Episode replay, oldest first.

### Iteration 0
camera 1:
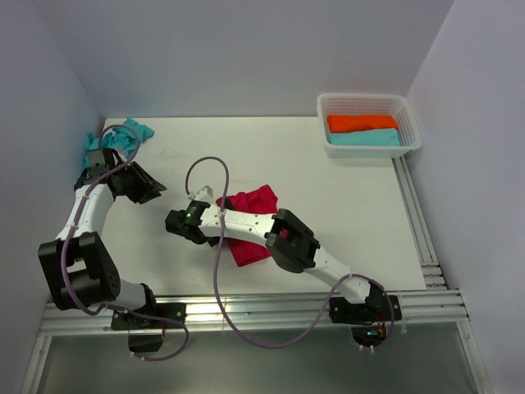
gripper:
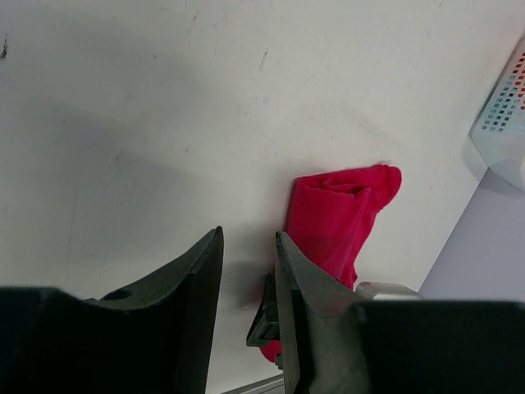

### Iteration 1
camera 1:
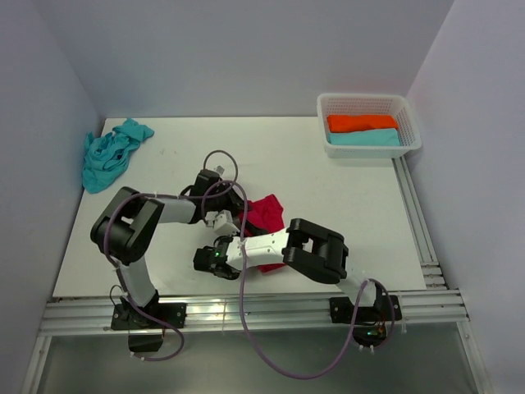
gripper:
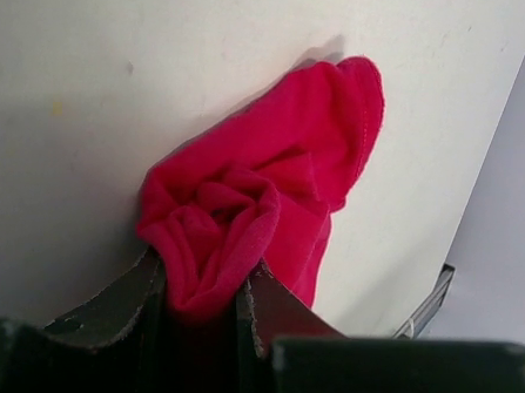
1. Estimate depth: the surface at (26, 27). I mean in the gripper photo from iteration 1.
The surface at (26, 27) appears at a camera distance of 0.094 m.
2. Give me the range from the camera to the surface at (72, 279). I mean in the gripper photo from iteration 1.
Judging by eye, the surface at (72, 279) is 0.131 m from the camera.
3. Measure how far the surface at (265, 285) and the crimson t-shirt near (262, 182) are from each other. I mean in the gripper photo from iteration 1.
Between the surface at (265, 285) and the crimson t-shirt near (262, 182), the distance is 0.053 m.
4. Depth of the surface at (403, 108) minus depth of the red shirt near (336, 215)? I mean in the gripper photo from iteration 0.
The surface at (403, 108) is more remote from the camera than the red shirt near (336, 215) by 0.075 m.
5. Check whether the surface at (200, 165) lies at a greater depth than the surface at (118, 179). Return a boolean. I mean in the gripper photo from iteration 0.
true
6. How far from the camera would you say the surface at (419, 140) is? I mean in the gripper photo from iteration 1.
The surface at (419, 140) is at a depth of 0.345 m.
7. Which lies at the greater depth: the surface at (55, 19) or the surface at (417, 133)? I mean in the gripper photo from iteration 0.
In terms of distance to the camera, between the surface at (55, 19) and the surface at (417, 133) the larger belongs to the surface at (417, 133).
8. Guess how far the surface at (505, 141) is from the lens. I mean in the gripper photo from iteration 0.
The estimated depth of the surface at (505, 141) from the camera is 0.533 m.
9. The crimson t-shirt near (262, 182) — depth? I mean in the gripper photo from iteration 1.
The crimson t-shirt near (262, 182) lies at roughly 0.147 m from the camera.
